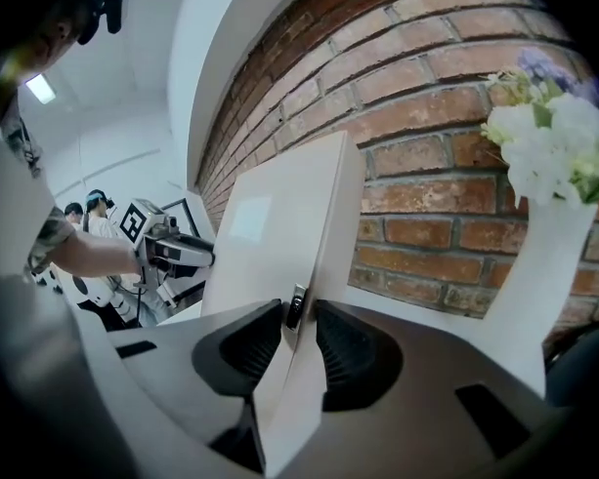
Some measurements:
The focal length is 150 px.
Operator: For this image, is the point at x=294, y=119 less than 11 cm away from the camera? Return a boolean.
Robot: false
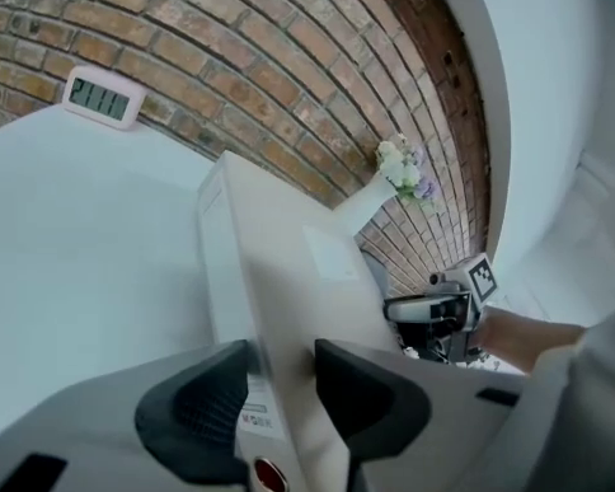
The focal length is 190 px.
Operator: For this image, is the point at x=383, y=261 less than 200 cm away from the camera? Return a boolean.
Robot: true
